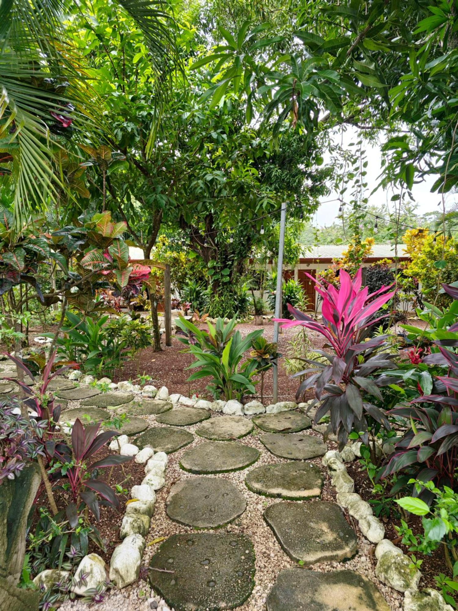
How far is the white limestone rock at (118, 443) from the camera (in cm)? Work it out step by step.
Edges: (110, 449), (127, 436)
Real size ≈ 13.2 cm
Size in the image = √((127 - 110)² + (449 - 436)²) = 21 px
Focal length ≈ 330 px
Distance = focal length × real size / size in the image = 330 × 13.2 / 21 = 207.4 cm
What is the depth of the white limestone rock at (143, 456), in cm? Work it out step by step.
Edges: (136, 463), (151, 448)
Real size ≈ 11.6 cm
Size in the image = √((151 - 136)² + (463 - 448)²) = 21 px
Distance = focal length × real size / size in the image = 330 × 11.6 / 21 = 182.3 cm
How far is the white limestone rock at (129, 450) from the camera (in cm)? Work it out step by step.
Edges: (120, 449), (139, 449)
Real size ≈ 10.8 cm
Size in the image = 139 - 120 = 19 px
Distance = focal length × real size / size in the image = 330 × 10.8 / 19 = 187.6 cm
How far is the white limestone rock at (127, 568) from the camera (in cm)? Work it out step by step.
Edges: (128, 544), (120, 588)
Real size ≈ 14.7 cm
Size in the image = √((128 - 120)² + (588 - 544)²) = 45 px
Distance = focal length × real size / size in the image = 330 × 14.7 / 45 = 107.8 cm
